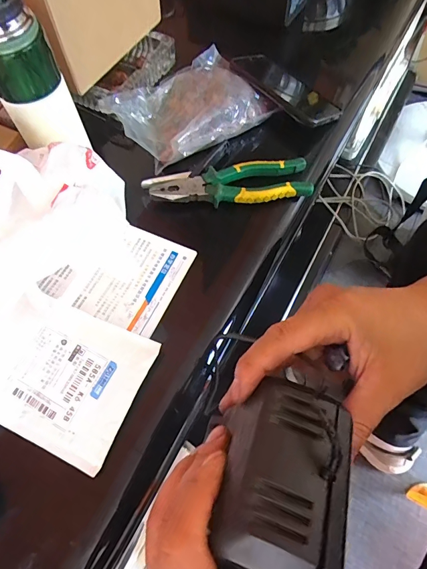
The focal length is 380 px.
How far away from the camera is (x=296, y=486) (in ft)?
0.58

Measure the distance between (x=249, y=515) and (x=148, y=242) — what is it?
32.3 cm

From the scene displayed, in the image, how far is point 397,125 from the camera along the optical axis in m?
0.98

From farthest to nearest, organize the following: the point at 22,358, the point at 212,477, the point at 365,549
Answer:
the point at 365,549 > the point at 22,358 > the point at 212,477

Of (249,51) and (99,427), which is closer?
(99,427)

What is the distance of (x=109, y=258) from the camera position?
42.6cm

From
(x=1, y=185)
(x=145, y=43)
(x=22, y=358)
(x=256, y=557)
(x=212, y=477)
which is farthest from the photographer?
(x=145, y=43)

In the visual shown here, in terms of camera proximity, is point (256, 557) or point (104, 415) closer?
point (256, 557)

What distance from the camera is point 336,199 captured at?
84.3 centimetres

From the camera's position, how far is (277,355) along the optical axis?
0.21m

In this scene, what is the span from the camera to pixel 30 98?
0.36 metres

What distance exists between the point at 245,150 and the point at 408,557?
2.308 ft

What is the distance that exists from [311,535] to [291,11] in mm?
699

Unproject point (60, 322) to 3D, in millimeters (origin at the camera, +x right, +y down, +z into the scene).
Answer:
(-152, 38, 376)

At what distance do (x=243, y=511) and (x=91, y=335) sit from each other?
24.8 centimetres

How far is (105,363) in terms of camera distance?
1.178ft

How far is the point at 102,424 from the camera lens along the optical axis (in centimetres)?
34.1

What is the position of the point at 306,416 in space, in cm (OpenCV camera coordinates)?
(4.9, 6.9, 19.8)

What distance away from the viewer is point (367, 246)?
863mm

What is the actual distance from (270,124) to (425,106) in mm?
727

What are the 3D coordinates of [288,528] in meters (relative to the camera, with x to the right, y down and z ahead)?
(0.032, 0.106, 0.164)

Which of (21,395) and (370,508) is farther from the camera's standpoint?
(370,508)

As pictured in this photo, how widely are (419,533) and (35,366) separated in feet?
2.23
